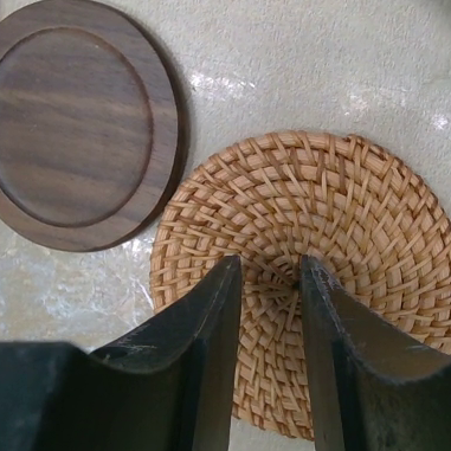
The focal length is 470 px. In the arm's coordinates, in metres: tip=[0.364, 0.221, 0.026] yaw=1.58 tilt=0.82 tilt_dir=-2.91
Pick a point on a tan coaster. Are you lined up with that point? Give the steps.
Tan coaster: at (283, 197)
Where the gripper would land if lowered vertically: (273, 262)
Error right in the image ≈ 0.003 m
Error up in the image ≈ 0.022 m
Image right, in the arm's axes = (cos(yaw), sin(yaw)) = (cos(1.58), sin(1.58)) = (-0.009, 1.000)
Image up, in the arm's axes = (-sin(yaw), cos(yaw)) = (-1.000, -0.009)
Move = error right × image right + error up × image up = 0.003 × (-0.009, 1.000) + 0.022 × (-1.000, -0.009) = (-0.022, 0.003) m
Target = tip + move = (0.364, 0.221) + (-0.022, 0.003) = (0.342, 0.224) m
Distance to move = √((-0.022)² + 0.003²) = 0.022 m
Lined up (within 0.02 m)? 0.022 ≥ 0.02, so no
